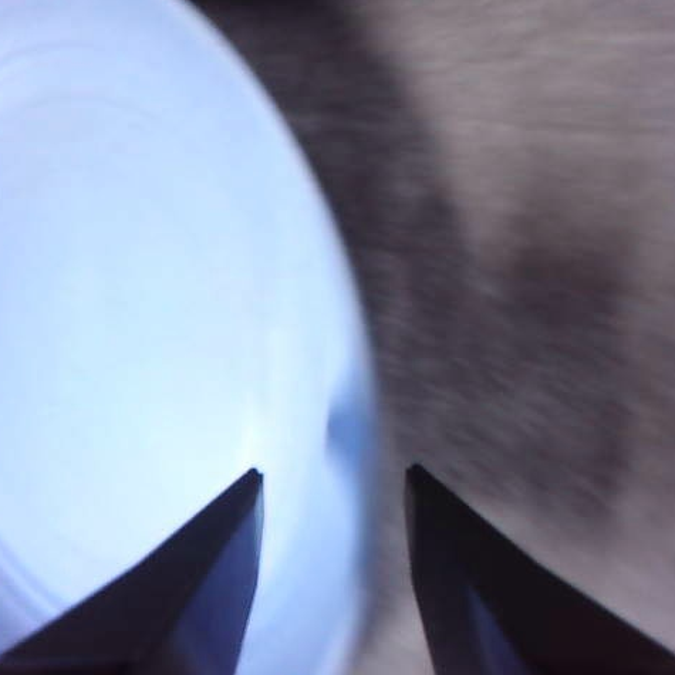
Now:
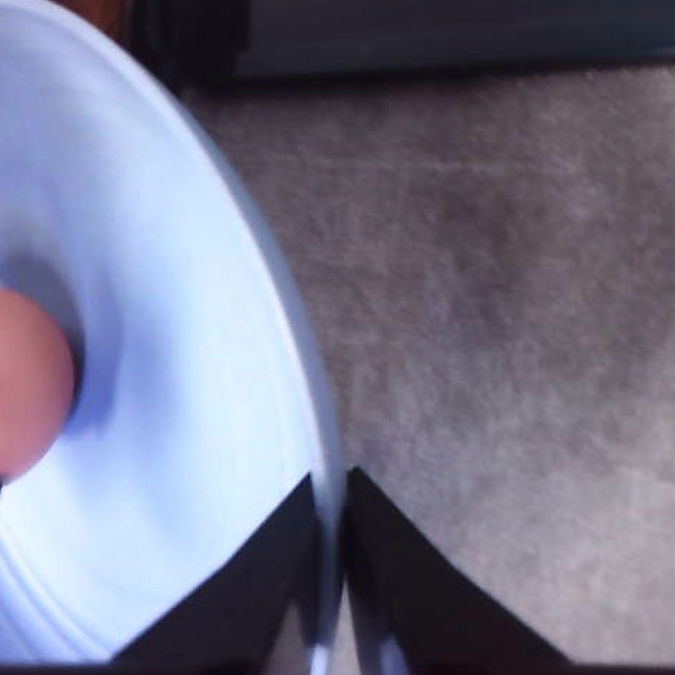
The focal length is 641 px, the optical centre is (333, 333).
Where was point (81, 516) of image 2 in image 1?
out of view
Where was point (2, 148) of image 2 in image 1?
out of view
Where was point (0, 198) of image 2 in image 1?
out of view
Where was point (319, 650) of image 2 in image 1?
on the gripper
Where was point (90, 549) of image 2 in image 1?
out of view
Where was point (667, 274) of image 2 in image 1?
[528, 285]
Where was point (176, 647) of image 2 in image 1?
on the gripper
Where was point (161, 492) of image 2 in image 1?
out of view
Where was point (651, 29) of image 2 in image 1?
out of view
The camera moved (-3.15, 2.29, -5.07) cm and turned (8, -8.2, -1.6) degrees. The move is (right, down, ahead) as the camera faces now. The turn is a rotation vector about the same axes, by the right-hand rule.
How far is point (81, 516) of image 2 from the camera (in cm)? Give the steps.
Match in image 1: out of view, so can't triangulate
Estimated depth ≈ 18.9 cm
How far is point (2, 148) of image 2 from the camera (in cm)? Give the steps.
Match in image 1: out of view, so can't triangulate
Estimated depth ≈ 16.3 cm
